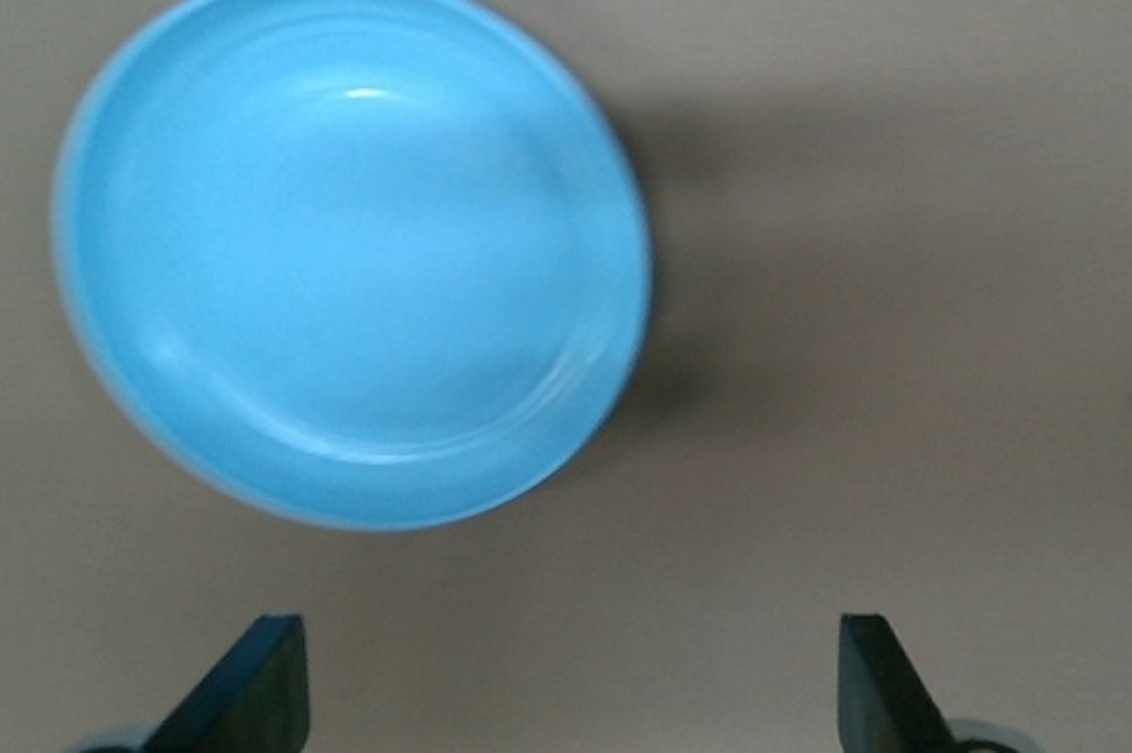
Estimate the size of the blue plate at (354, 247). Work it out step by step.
True size ≈ 19.9 cm
Edge pixels: (139, 35), (563, 459)
Size in the image = √((563 − 139)² + (459 − 35)²) = 600 px
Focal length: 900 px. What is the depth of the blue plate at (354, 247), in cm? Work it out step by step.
Distance from the camera = focal length × true size ÷ size in the image = 900 × 19.9 ÷ 600 = 29.9 cm
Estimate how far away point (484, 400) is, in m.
0.336
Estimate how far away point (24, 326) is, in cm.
33.4
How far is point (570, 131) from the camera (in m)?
0.294
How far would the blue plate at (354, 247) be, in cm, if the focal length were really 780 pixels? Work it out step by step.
Distance from the camera = focal length × true size ÷ size in the image = 780 × 19.9 ÷ 600 = 25.9 cm
